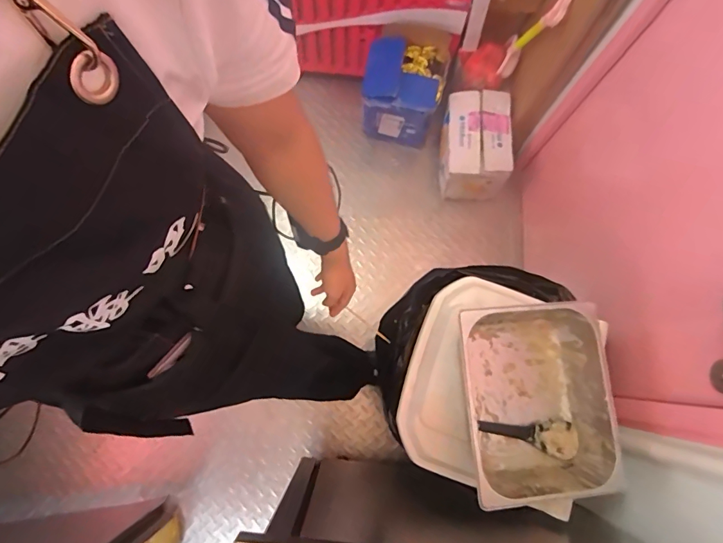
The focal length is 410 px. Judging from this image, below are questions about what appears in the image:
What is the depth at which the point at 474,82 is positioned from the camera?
1.41m

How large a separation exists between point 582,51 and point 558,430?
3.258 feet

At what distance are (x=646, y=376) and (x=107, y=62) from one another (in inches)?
48.58

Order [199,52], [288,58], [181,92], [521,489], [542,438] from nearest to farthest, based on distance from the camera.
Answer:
[199,52] → [181,92] → [288,58] → [521,489] → [542,438]

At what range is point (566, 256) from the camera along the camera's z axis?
1.59 metres

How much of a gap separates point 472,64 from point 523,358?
103.2cm

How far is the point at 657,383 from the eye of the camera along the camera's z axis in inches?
39.63

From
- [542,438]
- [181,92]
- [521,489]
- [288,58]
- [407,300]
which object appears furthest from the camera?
[407,300]

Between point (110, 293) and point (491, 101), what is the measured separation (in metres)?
1.36

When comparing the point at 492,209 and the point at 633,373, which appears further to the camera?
the point at 492,209

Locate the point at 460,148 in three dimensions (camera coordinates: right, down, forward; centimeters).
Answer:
(32.6, -40.5, 135.6)

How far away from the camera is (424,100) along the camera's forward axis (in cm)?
133.2

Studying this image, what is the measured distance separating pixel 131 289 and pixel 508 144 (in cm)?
132.4

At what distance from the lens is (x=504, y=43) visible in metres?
1.38

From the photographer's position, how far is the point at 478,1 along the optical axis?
3.890 feet

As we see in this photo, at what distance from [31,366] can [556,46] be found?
1388 millimetres

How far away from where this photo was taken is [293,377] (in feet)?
3.26

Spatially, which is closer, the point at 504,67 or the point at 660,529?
the point at 660,529

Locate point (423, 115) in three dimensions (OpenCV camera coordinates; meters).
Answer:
(0.203, -0.505, 1.336)

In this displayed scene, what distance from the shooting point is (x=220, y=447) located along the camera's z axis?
1248mm

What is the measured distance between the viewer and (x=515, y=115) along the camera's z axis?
4.833ft

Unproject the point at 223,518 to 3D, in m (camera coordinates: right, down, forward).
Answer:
(-0.412, 0.738, 1.232)
